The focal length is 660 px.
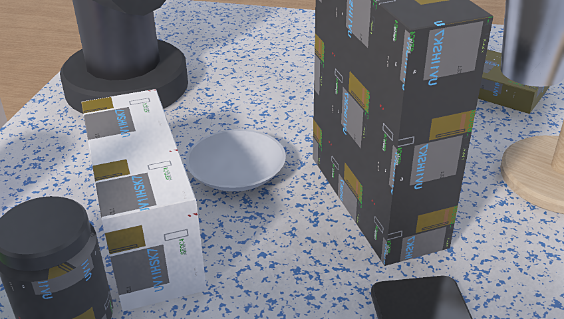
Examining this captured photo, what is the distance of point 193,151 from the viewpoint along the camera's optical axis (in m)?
0.643

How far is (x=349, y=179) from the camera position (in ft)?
1.890

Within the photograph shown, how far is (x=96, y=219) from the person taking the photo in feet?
1.946

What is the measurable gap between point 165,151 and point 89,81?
0.259 meters

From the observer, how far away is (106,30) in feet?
2.281

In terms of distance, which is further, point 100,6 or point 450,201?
point 100,6

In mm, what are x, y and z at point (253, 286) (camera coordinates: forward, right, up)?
(525, -22, -101)

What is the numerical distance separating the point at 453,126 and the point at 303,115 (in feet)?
0.894

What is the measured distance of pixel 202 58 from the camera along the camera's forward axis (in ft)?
2.774

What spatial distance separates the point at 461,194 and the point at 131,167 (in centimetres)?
30.6

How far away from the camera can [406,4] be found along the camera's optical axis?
44.9 cm

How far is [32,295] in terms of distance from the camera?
43.4 cm

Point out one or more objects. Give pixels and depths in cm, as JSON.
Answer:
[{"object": "box", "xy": [143, 200], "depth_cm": 46.5}, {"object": "bowl", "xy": [235, 159], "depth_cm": 65.8}, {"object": "jar", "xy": [52, 262], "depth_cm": 42.5}]

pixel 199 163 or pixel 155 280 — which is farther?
pixel 199 163

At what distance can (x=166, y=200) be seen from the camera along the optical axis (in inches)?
18.31

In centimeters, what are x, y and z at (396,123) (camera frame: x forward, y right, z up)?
(46.4, 8.1, 2.5)

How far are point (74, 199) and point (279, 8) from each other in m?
0.477

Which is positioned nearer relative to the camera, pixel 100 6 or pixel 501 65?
pixel 501 65
